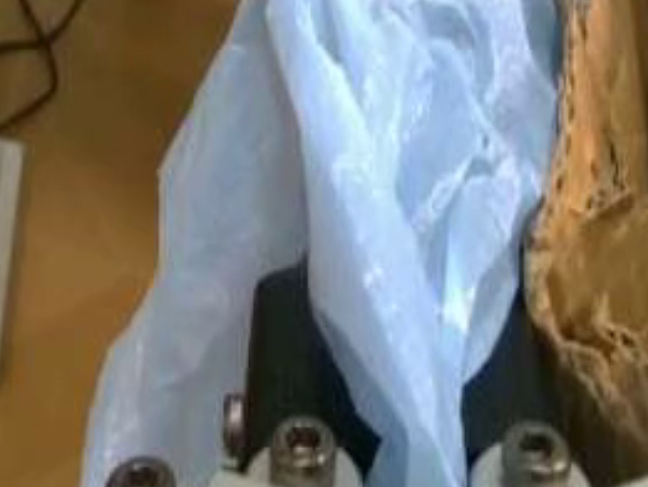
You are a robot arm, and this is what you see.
Let me know the depth of point x=88, y=45. Measure in cm. Answer in JSON.
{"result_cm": 119}

Which one is closer to the lens, point x=65, y=167 or point x=58, y=450, in this image? Answer in JSON.
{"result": "point x=58, y=450"}

what is distance of point x=55, y=262 to the camera
Measure in cm. Answer in JSON.
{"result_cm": 100}

What's the camera's distance to point x=147, y=162, in cm? Answer in JSON.
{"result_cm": 114}

I'm wondering how far point x=88, y=45 is from point x=147, y=162. Measure in cm. Answer in JSON.
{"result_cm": 18}

